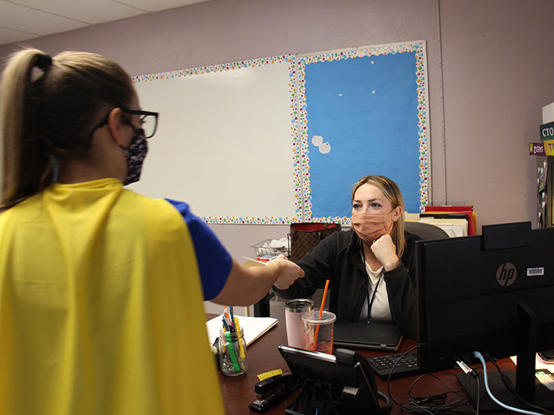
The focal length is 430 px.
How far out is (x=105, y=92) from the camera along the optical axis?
2.84 ft

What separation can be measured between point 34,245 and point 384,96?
278 cm

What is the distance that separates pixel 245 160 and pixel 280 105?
0.55 meters

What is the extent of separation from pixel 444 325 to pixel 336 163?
7.66ft

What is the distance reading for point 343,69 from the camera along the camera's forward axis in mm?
3223

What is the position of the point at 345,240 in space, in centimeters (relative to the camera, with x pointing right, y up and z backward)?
(32, -16, -200)

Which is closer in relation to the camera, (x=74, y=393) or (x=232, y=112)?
(x=74, y=393)

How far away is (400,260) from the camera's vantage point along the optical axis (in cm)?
179

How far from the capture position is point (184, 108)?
3832 millimetres

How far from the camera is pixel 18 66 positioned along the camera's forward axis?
0.81 meters

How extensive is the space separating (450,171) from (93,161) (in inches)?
105

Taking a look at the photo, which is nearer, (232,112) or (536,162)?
(536,162)

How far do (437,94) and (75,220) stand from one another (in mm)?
2795

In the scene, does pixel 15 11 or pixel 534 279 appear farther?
pixel 15 11

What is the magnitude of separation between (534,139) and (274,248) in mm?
1927

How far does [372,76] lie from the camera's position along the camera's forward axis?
3142 mm

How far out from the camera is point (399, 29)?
305 centimetres

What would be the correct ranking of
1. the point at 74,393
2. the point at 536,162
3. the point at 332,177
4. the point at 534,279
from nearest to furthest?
the point at 74,393 → the point at 534,279 → the point at 536,162 → the point at 332,177

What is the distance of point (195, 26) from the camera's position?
3.72 metres

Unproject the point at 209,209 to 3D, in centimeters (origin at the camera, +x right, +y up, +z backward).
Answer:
(-60, -1, -385)

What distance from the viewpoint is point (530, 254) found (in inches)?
43.4

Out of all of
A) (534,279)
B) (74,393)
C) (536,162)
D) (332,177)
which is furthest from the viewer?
(332,177)

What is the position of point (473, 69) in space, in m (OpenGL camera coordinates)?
(1.34, 0.94, -2.91)
